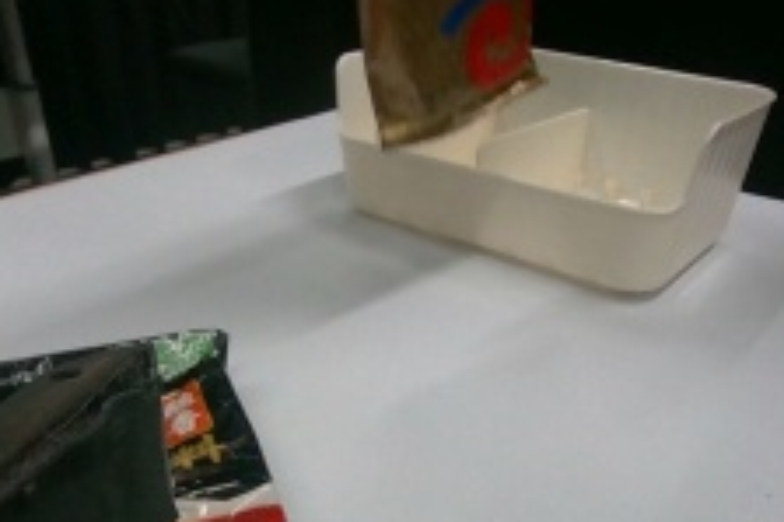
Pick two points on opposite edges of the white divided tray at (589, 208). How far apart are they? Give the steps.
Physical size ≈ 24.1 cm
Edges: (341, 129), (738, 196)
Size in the image = √((738 − 341)² + (196 − 129)²) = 403 px
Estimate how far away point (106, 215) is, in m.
0.47
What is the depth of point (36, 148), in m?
1.70
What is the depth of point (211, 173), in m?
0.54
